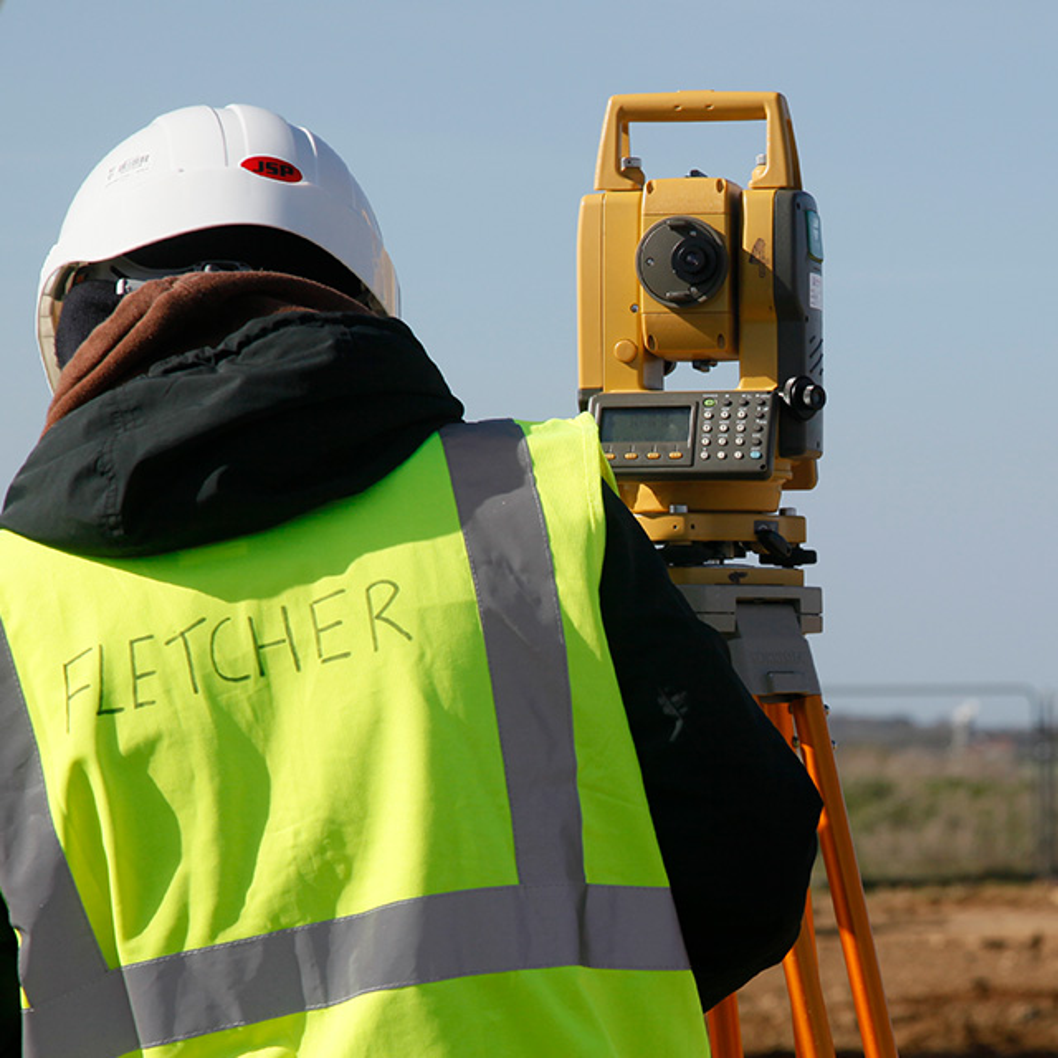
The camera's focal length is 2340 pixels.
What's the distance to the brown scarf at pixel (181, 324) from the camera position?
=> 4.7ft.
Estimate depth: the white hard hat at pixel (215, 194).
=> 5.5ft.
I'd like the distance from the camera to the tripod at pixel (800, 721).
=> 7.2ft.
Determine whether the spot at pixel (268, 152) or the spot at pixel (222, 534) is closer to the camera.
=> The spot at pixel (222, 534).
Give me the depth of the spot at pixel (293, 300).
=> 4.9ft.
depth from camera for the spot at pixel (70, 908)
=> 4.5ft.
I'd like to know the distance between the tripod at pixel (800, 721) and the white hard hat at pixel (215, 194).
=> 2.7ft.
